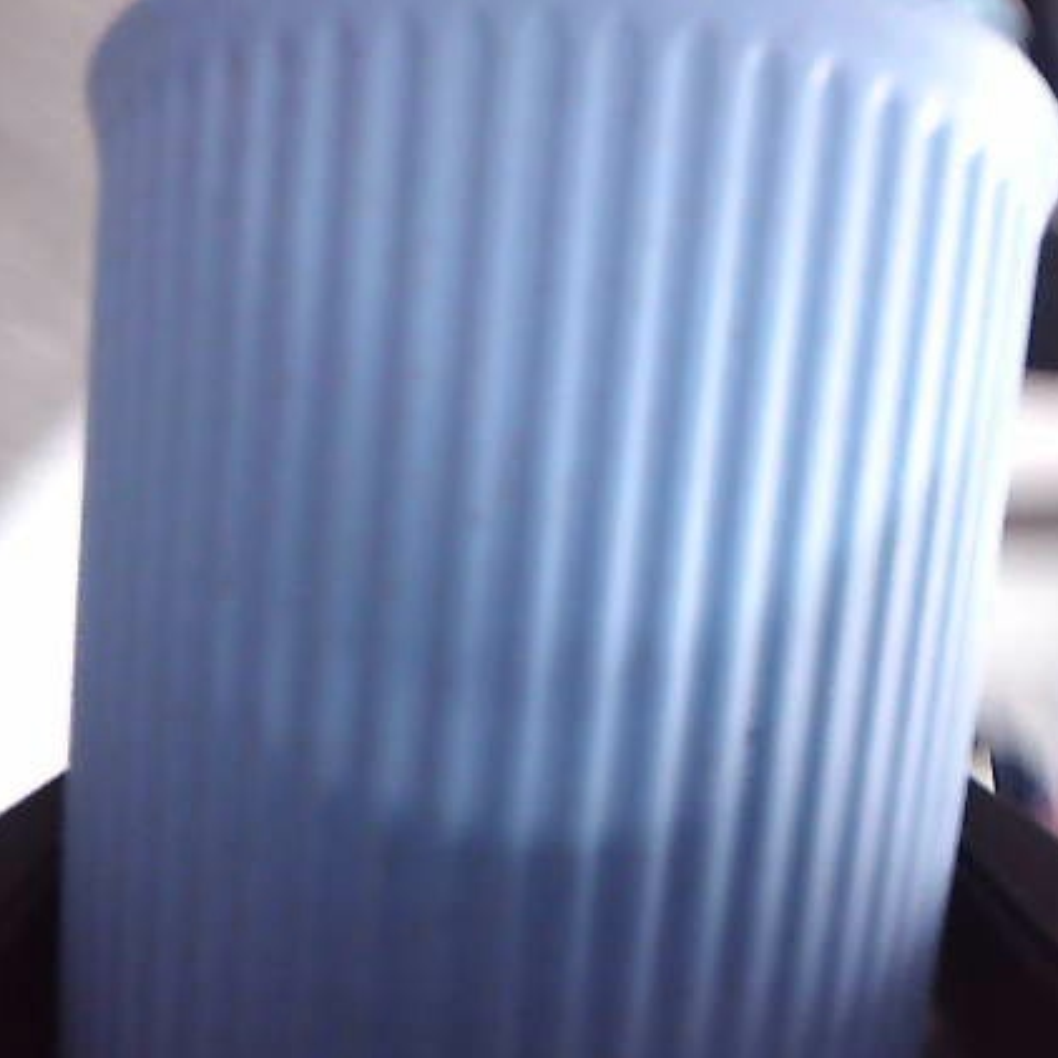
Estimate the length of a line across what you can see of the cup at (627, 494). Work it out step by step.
Actual size ≈ 5.9 cm
Edges: (89, 474), (998, 508)
Size in the image = √((998 - 89)² + (508 - 474)²) = 910 px
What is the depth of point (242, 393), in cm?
6.5
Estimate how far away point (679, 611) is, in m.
0.06
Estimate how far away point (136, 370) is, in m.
0.07
